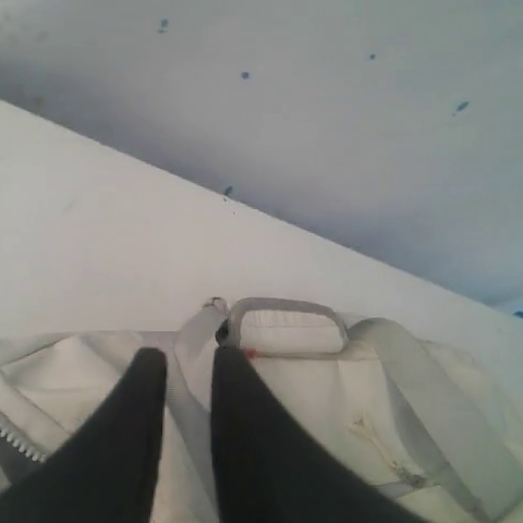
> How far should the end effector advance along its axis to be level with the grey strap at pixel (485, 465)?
8.3 in
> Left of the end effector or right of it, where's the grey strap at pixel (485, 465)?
right
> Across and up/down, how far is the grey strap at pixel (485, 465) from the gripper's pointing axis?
right 8.6 in, down 8.8 in
